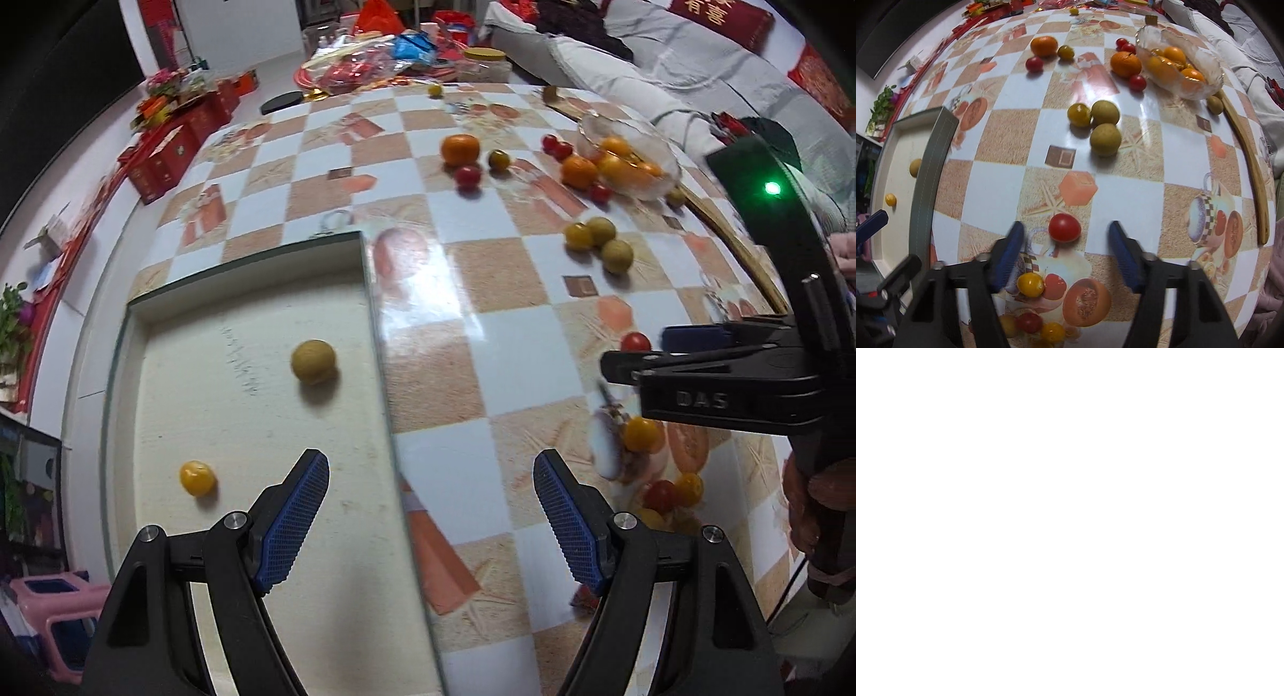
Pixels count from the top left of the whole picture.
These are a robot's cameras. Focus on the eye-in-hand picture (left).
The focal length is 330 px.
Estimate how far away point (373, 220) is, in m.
0.249
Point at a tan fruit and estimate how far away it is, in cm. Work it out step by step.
Location: (313, 362)
Endpoints: (306, 340), (321, 383)
Size in the image = √((321 - 306)² + (383 - 340)²) = 46 px
True size ≈ 2.6 cm
Distance from the camera = focal length · true size / size in the image = 330 · 2.6 / 46 = 18.7 cm
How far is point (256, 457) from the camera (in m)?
0.170
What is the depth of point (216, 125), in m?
1.466
